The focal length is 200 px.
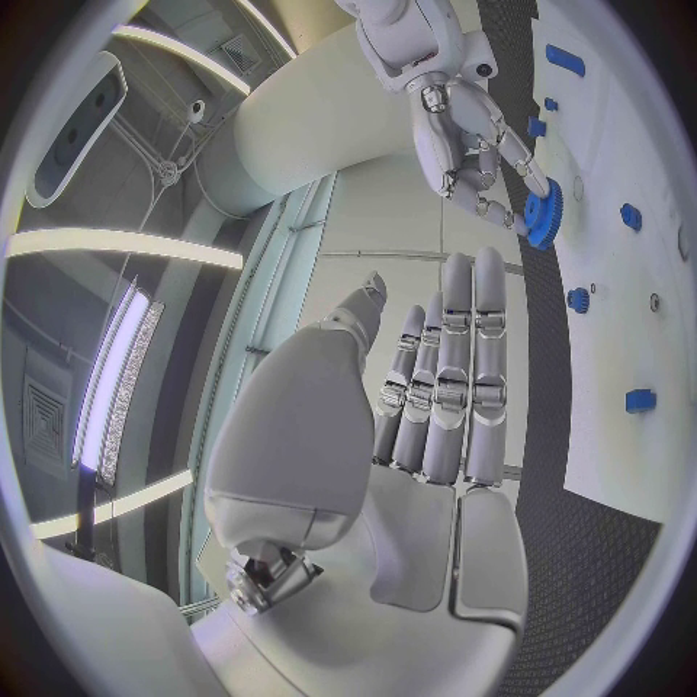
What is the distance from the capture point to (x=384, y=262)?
3.573 feet

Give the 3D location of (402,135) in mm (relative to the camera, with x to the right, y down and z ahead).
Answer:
(274, -930, 826)

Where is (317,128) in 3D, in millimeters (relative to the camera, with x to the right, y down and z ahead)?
(-199, -1002, 855)

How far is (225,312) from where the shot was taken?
1.376 meters

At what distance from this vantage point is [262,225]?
1.493 meters

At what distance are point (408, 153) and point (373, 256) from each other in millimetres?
791

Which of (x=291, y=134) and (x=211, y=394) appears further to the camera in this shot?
(x=211, y=394)

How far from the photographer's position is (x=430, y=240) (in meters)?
0.992

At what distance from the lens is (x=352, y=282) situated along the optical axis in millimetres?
1154

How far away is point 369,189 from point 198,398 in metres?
1.858

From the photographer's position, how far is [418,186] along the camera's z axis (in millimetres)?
1089

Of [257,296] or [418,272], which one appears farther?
[257,296]

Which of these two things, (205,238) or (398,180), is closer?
(398,180)

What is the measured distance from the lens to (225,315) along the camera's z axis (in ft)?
4.474

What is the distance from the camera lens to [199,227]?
1.581 metres

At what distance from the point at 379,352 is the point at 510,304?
0.700m

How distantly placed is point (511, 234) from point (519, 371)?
58.0 centimetres
